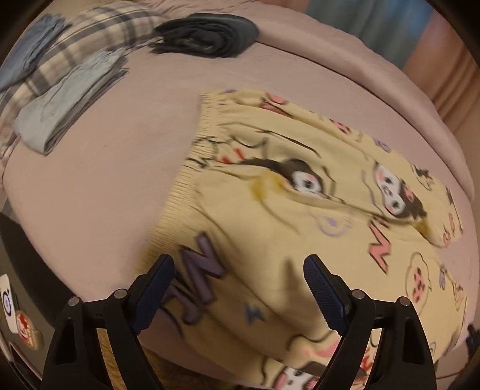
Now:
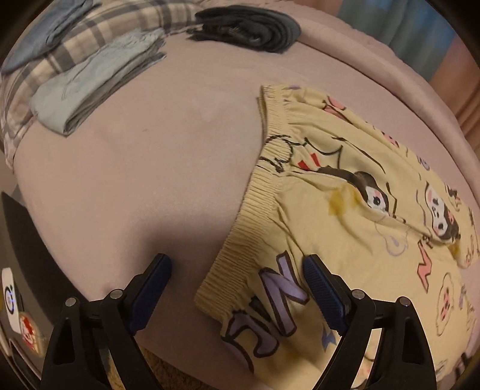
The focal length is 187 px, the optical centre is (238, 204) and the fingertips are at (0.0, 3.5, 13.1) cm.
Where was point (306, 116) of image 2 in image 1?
[236, 116]
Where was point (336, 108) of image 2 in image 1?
[274, 103]
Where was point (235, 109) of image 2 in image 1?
[176, 118]
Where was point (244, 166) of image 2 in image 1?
[176, 166]
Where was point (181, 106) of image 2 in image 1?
[134, 122]
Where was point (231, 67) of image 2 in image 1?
[181, 79]
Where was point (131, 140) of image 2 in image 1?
[94, 155]
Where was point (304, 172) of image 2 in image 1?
[226, 165]
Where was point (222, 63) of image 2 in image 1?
[174, 75]
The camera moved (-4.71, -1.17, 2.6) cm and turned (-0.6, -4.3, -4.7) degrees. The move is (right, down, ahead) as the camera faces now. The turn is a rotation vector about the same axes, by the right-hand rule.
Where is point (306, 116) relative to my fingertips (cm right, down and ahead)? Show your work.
Match in image 1: (236, 116)
Lens distortion: too large to triangulate
Depth by eye ≈ 16.3 cm
Right of the camera ≈ 6.9 cm
Down from the camera ≈ -8.8 cm
Offset = (right, down, depth) - fingertips = (6.9, -8.8, 16.3) - (0.0, 3.5, 13.1) = (6.9, -12.3, 3.2) cm
Is that point where the fingertips would close? no
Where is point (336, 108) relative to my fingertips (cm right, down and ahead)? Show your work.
Match in image 1: (274, 103)
Lens distortion: too large to triangulate
Depth by eye ≈ 18.3 cm
Right of the camera ≈ 12.0 cm
Down from the camera ≈ -11.8 cm
Offset = (right, down, depth) - fingertips = (12.0, -11.8, 18.3) - (0.0, 3.5, 13.1) = (12.0, -15.3, 5.2) cm
Is that point where the fingertips would close? no
